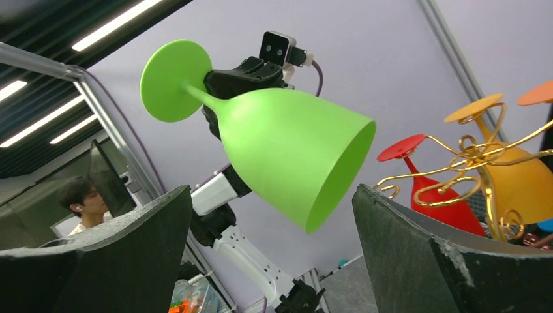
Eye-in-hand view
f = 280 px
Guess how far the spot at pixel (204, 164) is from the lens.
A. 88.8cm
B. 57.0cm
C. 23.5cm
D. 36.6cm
A

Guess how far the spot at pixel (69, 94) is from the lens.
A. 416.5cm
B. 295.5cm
B

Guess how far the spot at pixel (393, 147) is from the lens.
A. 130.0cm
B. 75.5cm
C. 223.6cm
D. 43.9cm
D

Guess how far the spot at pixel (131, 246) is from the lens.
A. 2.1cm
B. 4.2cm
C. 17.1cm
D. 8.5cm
D

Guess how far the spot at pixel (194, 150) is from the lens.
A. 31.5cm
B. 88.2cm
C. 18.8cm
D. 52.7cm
B

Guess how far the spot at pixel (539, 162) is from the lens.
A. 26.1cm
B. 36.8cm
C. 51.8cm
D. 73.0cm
B

